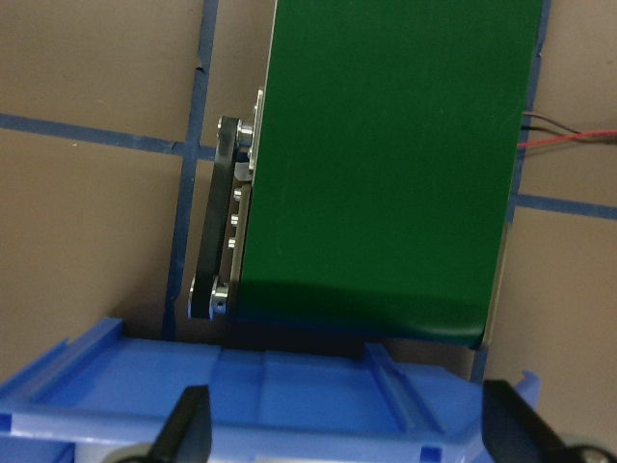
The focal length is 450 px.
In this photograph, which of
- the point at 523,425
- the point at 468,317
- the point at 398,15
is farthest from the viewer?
the point at 468,317

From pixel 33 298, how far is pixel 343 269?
22.7cm

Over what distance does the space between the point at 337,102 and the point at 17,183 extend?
0.759ft

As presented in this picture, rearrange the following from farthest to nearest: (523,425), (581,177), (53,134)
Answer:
(581,177) → (53,134) → (523,425)

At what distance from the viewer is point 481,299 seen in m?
0.27

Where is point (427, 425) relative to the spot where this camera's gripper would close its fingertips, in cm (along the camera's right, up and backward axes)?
(4.6, -3.8, -6.1)

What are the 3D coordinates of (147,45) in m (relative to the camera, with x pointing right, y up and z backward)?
(-0.113, 0.129, -0.310)

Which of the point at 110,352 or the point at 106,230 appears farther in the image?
the point at 106,230

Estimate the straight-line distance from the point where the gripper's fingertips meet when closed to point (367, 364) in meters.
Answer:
0.17

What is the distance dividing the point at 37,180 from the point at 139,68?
106mm

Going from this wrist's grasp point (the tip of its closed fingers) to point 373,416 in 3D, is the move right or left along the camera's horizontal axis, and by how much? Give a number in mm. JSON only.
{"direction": "right", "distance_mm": 22}

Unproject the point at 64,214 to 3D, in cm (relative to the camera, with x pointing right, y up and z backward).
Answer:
(-17.4, 1.2, -31.7)

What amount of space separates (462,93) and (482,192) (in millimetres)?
58

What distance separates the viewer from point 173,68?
0.31 meters

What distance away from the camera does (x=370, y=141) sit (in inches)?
10.11

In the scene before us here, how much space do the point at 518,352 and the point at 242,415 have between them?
0.23m

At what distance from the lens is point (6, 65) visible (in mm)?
305

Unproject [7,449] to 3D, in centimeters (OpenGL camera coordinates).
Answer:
(-15.5, -11.1, -22.6)

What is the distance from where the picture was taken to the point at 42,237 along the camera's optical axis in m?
0.32

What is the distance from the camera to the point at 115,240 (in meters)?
0.32

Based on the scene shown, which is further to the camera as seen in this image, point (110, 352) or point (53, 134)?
point (53, 134)

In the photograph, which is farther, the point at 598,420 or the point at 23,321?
the point at 598,420

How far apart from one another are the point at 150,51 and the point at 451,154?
0.21m

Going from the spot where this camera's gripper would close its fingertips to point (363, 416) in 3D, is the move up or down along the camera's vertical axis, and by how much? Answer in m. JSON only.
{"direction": "down", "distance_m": 0.041}

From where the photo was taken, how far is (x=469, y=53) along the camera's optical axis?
25.5cm

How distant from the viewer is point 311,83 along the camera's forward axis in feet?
0.82

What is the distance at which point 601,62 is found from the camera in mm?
333
